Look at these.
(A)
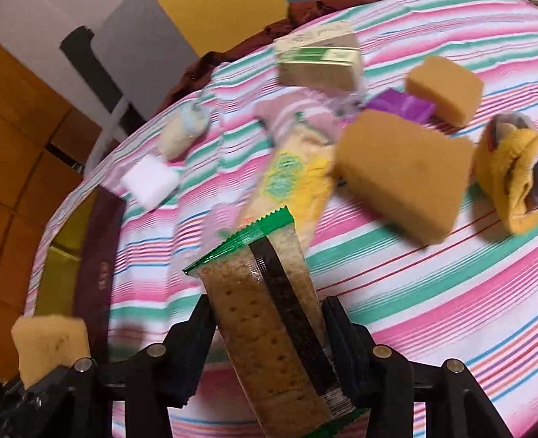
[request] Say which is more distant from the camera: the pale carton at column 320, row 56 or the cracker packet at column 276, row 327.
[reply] The pale carton.
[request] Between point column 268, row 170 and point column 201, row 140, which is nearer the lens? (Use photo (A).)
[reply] Point column 268, row 170.
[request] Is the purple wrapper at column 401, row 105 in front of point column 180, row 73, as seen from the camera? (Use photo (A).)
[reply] Yes.
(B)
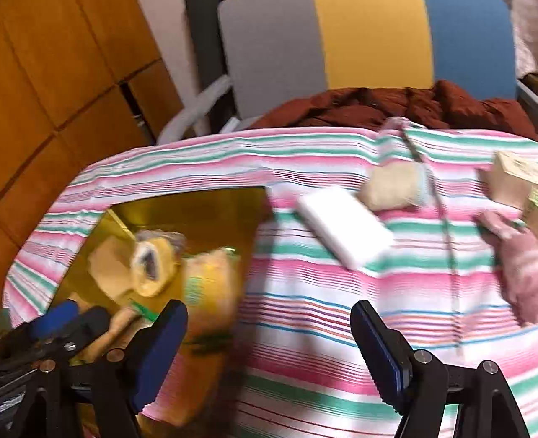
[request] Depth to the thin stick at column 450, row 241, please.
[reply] Approximately 21.3 centimeters.
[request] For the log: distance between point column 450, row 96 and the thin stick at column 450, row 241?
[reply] Approximately 53.9 centimeters.
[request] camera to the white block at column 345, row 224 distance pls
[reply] Approximately 23.5 centimeters.
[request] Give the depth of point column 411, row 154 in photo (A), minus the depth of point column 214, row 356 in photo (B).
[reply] -8.3 centimeters.
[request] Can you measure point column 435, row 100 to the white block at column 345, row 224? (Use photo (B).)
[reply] Approximately 64.5 centimeters.
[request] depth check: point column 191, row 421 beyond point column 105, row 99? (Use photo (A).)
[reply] No.
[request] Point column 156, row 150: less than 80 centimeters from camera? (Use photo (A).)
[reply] Yes.
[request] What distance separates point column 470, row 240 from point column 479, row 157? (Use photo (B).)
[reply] Approximately 17.1 centimeters.
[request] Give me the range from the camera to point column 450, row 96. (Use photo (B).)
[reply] Approximately 49.9 centimeters.
